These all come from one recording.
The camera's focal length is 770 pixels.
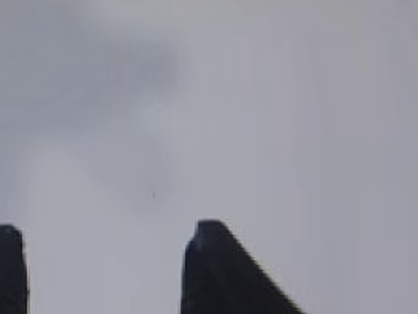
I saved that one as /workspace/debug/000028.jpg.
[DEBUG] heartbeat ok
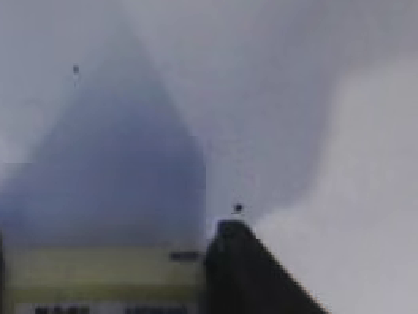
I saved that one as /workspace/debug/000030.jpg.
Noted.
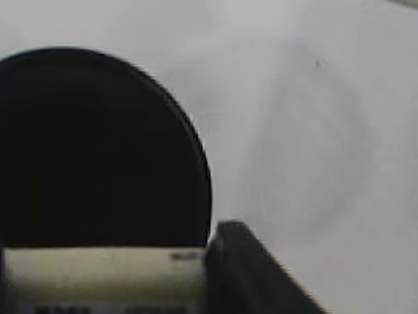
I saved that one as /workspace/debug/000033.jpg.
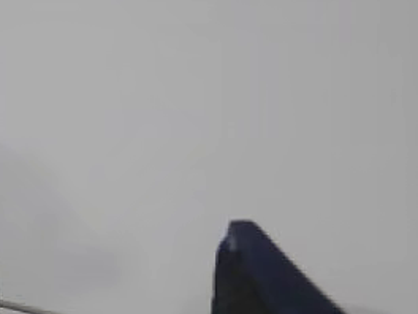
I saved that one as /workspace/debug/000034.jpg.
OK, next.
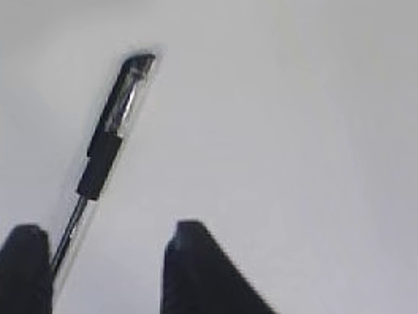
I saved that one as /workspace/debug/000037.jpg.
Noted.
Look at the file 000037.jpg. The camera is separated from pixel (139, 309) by 33.9 centimetres.
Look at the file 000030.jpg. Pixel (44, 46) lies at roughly 11.4 centimetres from the camera.
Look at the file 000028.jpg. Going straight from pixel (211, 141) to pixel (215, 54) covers 4.1 centimetres.
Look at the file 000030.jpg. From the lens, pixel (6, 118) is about 11.8 centimetres away.
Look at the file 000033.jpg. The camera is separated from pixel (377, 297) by 32.3 centimetres.
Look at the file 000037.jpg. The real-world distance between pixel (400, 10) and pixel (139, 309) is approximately 16.8 centimetres.
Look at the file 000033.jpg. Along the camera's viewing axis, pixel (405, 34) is 34.7 centimetres out.
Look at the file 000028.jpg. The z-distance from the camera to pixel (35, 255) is 34.4 centimetres.
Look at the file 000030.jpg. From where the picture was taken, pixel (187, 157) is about 12.6 centimetres away.
